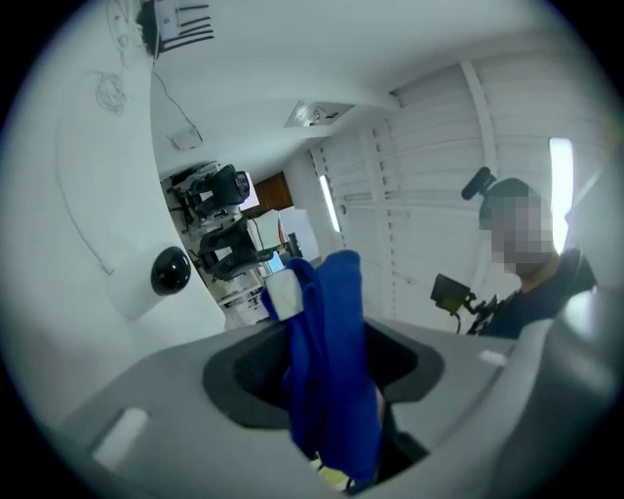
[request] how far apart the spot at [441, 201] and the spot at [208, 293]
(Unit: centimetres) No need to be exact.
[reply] 222 cm
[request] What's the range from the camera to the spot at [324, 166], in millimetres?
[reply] 3164 mm
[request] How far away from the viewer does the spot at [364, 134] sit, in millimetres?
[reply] 1761 mm
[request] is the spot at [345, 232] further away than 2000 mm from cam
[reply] Yes
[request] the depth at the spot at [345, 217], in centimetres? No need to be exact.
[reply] 335 cm
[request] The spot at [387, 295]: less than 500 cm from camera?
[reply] Yes
